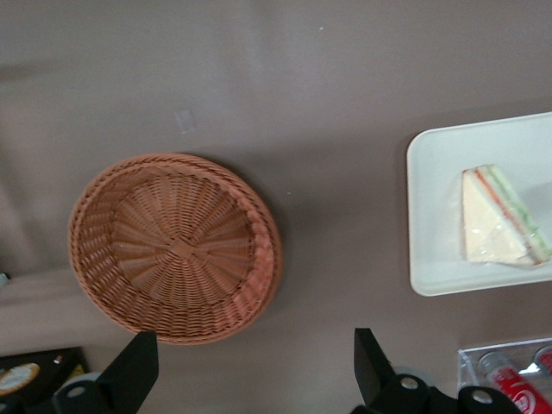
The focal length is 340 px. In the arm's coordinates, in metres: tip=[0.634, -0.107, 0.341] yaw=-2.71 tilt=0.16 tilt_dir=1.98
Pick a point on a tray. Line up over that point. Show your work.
Tray: at (432, 216)
Where the gripper would land: (268, 173)
Error right in the image ≈ 0.243 m
Error up in the image ≈ -0.067 m
Image right, in the arm's axes = (cos(yaw), sin(yaw)) = (cos(-2.71), sin(-2.71)) = (-0.908, -0.418)
Image up, in the arm's axes = (-sin(yaw), cos(yaw)) = (0.418, -0.908)
Move = error right * image right + error up * image up = 0.243 * (-0.908, -0.418) + (-0.067) * (0.418, -0.908) = (-0.249, -0.041) m
New position = tip + move = (0.634, -0.107) + (-0.249, -0.041) = (0.385, -0.148) m
Length of the move = sqrt((-0.249)^2 + (-0.041)^2) = 0.252 m
Lined up to begin with (within 0.02 m)? 0.252 >= 0.02, so no
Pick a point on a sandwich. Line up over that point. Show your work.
Sandwich: at (497, 228)
Where the gripper would land: (268, 173)
Error right in the image ≈ 0.310 m
Error up in the image ≈ -0.068 m
Image right, in the arm's axes = (cos(yaw), sin(yaw)) = (cos(-2.71), sin(-2.71)) = (-0.908, -0.418)
Image up, in the arm's axes = (-sin(yaw), cos(yaw)) = (0.418, -0.908)
Move = error right * image right + error up * image up = 0.310 * (-0.908, -0.418) + (-0.068) * (0.418, -0.908) = (-0.310, -0.068) m
New position = tip + move = (0.634, -0.107) + (-0.310, -0.068) = (0.324, -0.175) m
Length of the move = sqrt((-0.310)^2 + (-0.068)^2) = 0.317 m
Lined up to begin with (within 0.02 m)? 0.317 >= 0.02, so no
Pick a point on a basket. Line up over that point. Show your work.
Basket: at (176, 251)
Where the gripper would land: (268, 173)
Error right in the image ≈ -0.144 m
Error up in the image ≈ -0.116 m
Image right, in the arm's axes = (cos(yaw), sin(yaw)) = (cos(-2.71), sin(-2.71)) = (-0.908, -0.418)
Image up, in the arm's axes = (-sin(yaw), cos(yaw)) = (0.418, -0.908)
Move = error right * image right + error up * image up = -0.144 * (-0.908, -0.418) + (-0.116) * (0.418, -0.908) = (0.082, 0.166) m
New position = tip + move = (0.634, -0.107) + (0.082, 0.166) = (0.716, 0.059) m
Length of the move = sqrt(0.082^2 + 0.166^2) = 0.185 m
Lined up to begin with (within 0.02 m)? 0.185 >= 0.02, so no
